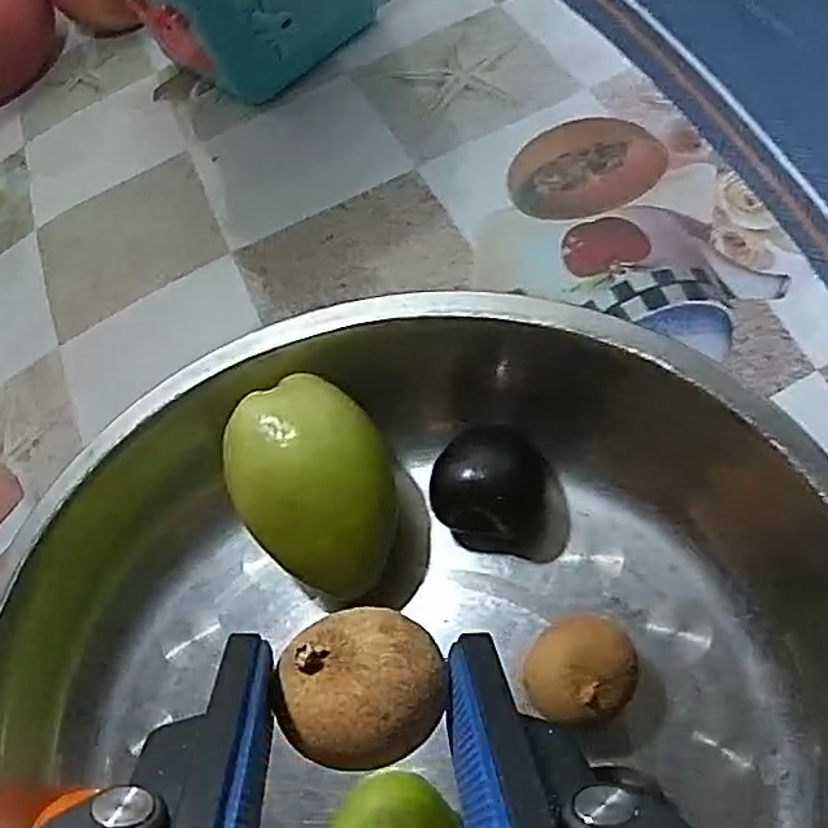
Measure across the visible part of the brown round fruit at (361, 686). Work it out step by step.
Actual size ~ 2.5 cm
Opposite edges: (361, 608), (361, 771)
Apparent size = 771 - 608 = 163 px
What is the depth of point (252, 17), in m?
0.241
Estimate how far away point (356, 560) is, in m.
0.182
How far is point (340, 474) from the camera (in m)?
0.178
